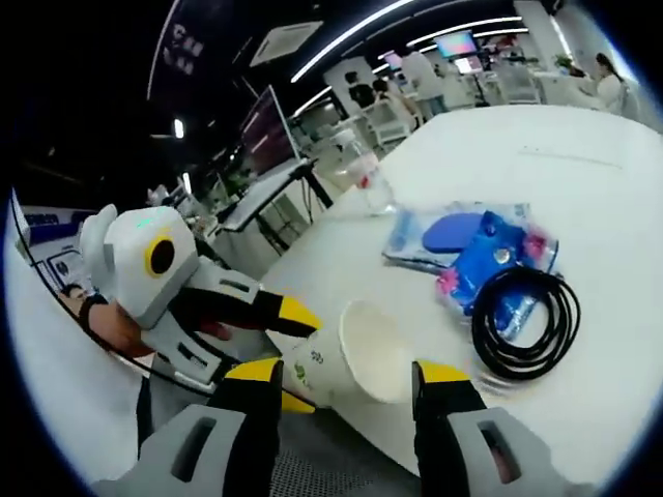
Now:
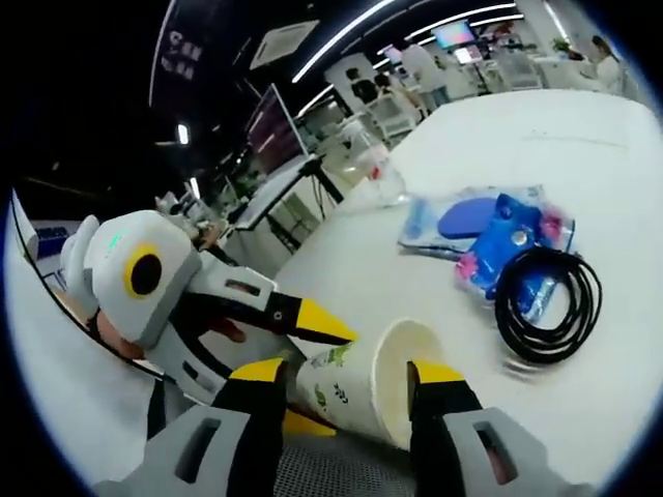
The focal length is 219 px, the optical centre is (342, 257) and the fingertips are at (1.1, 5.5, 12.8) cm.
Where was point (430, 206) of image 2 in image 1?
[416, 218]
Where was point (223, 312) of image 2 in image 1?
[216, 307]
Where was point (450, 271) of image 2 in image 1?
[431, 285]
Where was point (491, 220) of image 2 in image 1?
[475, 235]
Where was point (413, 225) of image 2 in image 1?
[399, 236]
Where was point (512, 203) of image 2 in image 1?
[496, 221]
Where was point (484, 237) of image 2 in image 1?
[467, 253]
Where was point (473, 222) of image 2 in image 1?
[458, 237]
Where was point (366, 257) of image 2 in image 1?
[351, 265]
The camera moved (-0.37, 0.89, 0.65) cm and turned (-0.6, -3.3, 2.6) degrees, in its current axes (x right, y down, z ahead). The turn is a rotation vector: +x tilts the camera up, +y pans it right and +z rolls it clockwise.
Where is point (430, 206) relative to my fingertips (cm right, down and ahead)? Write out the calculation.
Same point in image 1: (416, 218)
Lens distortion: small
Corrected for the turn = (416, 218) rotated by (0.6, 3.3, -2.6) degrees = (429, 211)
Shift in y = 211 − 206 = 5 px, too small to triangulate
Depth ≈ 31.6 cm
Right of the camera ≈ 13.8 cm
Down from the camera ≈ -8.0 cm
From the fingertips = (right, down, depth) − fingertips = (13.8, -8.0, 31.6) − (1.1, 5.5, 12.8) = (12.7, -13.5, 18.8) cm
Between the fingers? no
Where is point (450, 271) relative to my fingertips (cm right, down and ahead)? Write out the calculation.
Same point in image 1: (431, 285)
Lens distortion: small
Corrected for the turn = (431, 285) rotated by (0.6, 3.3, -2.6) degrees = (447, 279)
Shift in y = 279 − 271 = 8 px, too small to triangulate
Depth ≈ 23.7 cm
Right of the camera ≈ 12.8 cm
Down from the camera ≈ 1.7 cm
From the fingertips = (right, down, depth) − fingertips = (12.8, 1.7, 23.7) − (1.1, 5.5, 12.8) = (11.7, -3.8, 10.9) cm
Between the fingers? no
